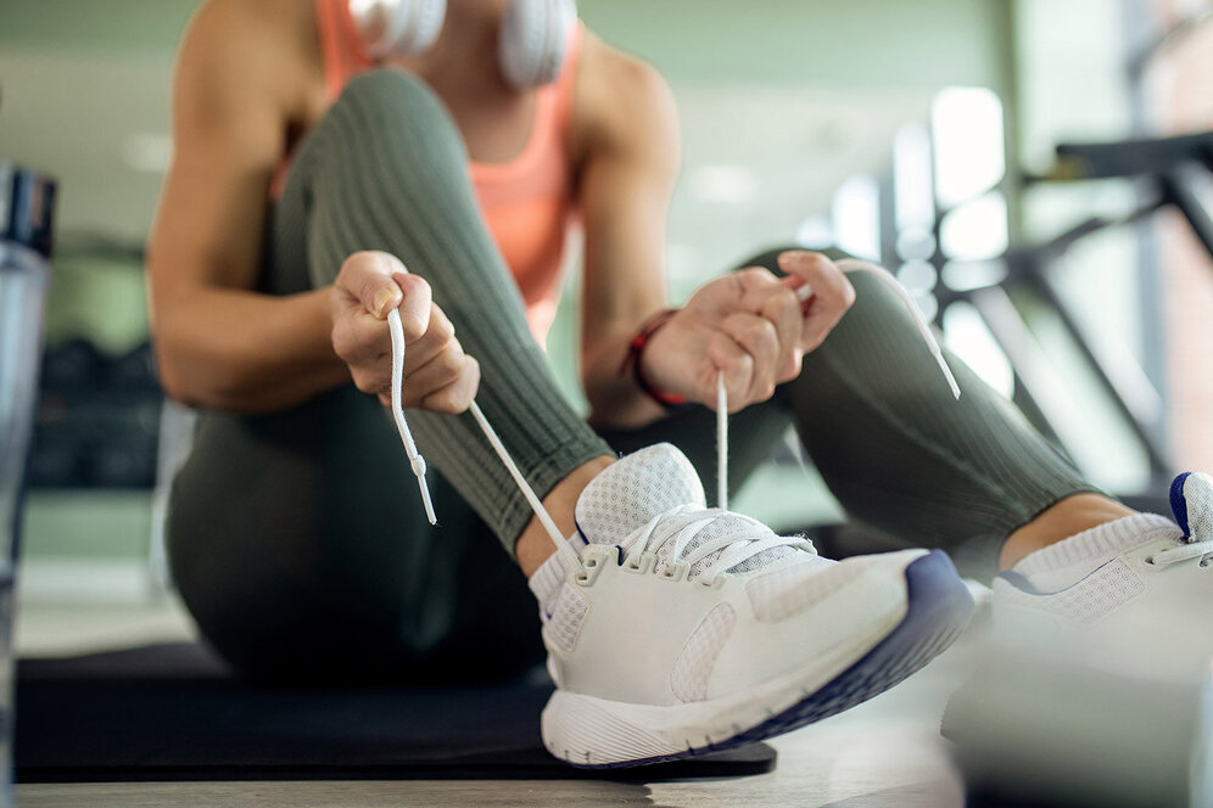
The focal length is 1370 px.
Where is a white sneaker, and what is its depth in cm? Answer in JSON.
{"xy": [717, 623], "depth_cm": 76.2}
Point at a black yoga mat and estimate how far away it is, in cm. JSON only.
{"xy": [289, 729], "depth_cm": 100.7}
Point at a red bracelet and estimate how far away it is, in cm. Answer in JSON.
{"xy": [636, 360], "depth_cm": 107.0}
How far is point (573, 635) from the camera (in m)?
0.829
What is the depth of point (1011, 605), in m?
0.837
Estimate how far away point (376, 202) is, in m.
0.924
